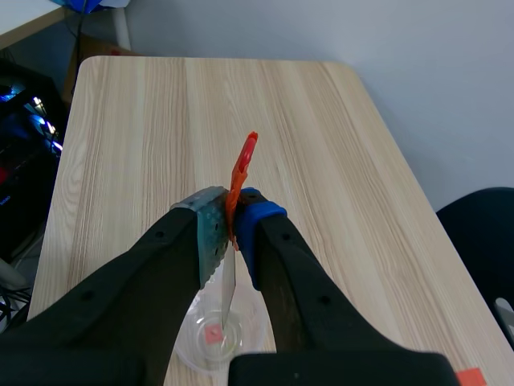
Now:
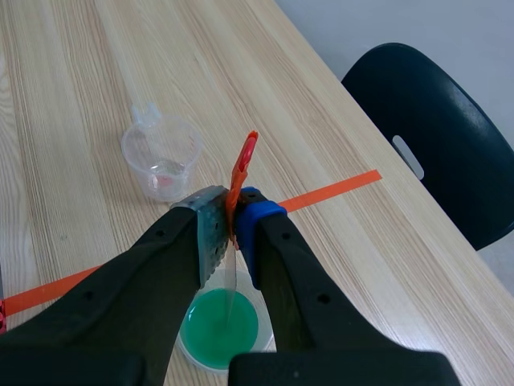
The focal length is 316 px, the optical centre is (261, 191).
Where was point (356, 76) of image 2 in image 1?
[459, 215]
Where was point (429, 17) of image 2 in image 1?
out of view
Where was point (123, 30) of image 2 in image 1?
[207, 123]
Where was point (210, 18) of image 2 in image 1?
[301, 118]
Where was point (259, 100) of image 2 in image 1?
[341, 235]
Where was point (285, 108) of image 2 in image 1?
[370, 253]
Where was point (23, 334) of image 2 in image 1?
on the gripper
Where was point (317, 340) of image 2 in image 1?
on the gripper
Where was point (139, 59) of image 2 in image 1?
[217, 160]
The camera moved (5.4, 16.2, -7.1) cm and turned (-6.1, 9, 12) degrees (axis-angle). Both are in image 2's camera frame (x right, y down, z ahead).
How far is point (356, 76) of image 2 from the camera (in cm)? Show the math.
Match in image 1: (459, 215)
Lens distortion: small
Without the rotation = (459, 215) rotated by (6.1, -9, -12) degrees = (394, 147)
Disparity in y = 147 − 76 = 71 px
Pixels from centre = 147 − 191 = -44 px
Depth = (focal length × move down − pixels from centre × move ahead) ÷ disparity = (316 × 16.2 − (-44) × (-7.1)) ÷ 71 = (5119.2 − 312.4) ÷ 71 = 4806.8 ÷ 71 = 67.7 cm
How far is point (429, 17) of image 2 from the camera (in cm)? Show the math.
Match in image 1: out of view, so can't triangulate
Depth by eye ≈ 80.2 cm
